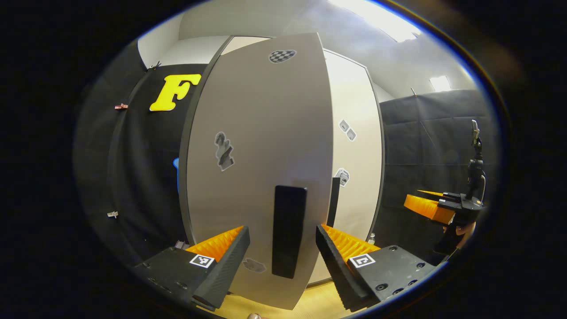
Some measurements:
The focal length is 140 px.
Depth-wise, of the surface at (382, 95) and the surface at (388, 204), the nearer is the surface at (388, 204).
Measured point to point, the surface at (378, 119) and the surface at (177, 196) are 1.031 meters apart.
Comparing how far the surface at (392, 141) and the surface at (378, 119) are from the camera, the nearer is the surface at (378, 119).
Relative to the camera, the surface at (164, 126) sits at a depth of 0.582 meters.
From the lens, the surface at (360, 72) is about 0.378 meters away.
Measured point to point, the surface at (360, 72) and the surface at (388, 204) are 1.126 meters apart.
